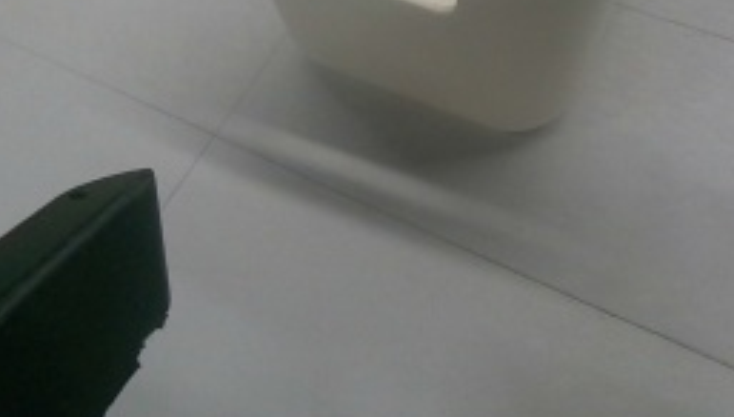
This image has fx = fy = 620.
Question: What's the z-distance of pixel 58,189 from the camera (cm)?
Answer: I'd estimate 19.0 cm.

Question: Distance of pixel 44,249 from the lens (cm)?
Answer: Roughly 6.9 cm from the viewpoint.

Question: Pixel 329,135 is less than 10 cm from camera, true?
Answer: no

